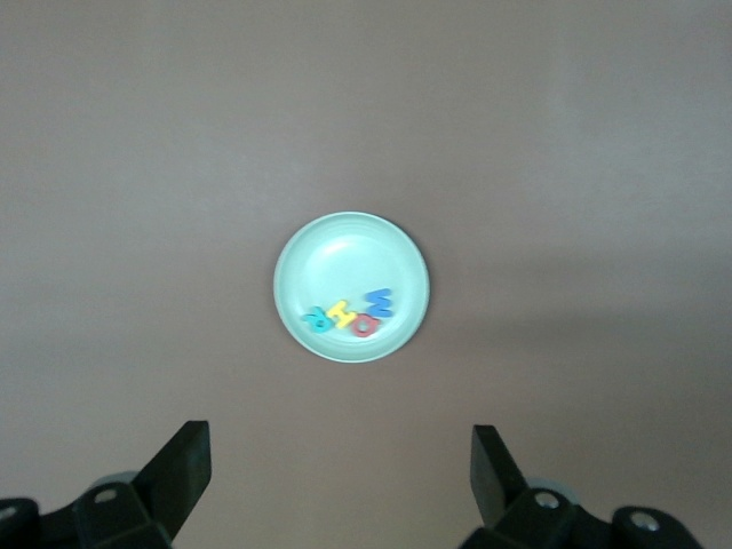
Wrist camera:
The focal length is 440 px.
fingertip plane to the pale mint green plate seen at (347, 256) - 0.438 m
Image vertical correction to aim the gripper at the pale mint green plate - Up
